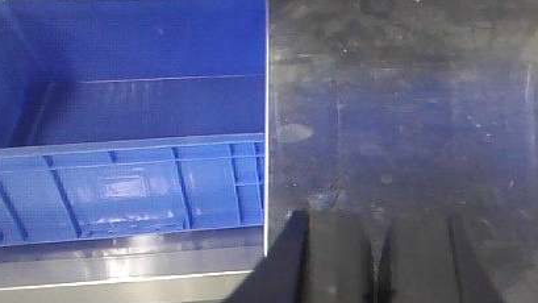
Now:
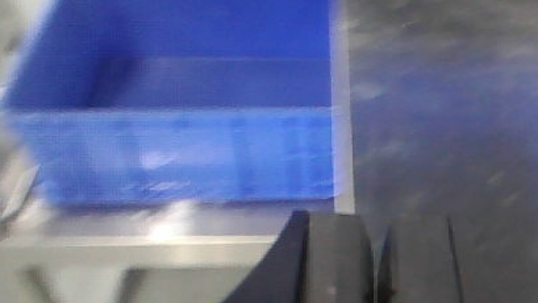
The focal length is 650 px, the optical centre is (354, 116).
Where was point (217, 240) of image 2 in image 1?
[164, 276]
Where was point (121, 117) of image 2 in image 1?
[51, 153]
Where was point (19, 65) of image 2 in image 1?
out of view
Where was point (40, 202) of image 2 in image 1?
out of view
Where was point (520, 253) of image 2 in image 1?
out of view
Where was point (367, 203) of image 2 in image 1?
hidden
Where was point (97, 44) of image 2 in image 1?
[27, 69]
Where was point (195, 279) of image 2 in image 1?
out of view
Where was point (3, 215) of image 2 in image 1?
out of view
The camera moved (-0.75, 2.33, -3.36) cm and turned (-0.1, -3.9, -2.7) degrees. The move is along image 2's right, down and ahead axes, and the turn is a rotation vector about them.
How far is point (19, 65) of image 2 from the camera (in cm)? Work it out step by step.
Same point in image 1: out of view, so can't triangulate
Depth by eye ≈ 84.7 cm
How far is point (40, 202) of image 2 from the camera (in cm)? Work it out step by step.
Same point in image 1: out of view, so can't triangulate
Depth by eye ≈ 90.6 cm
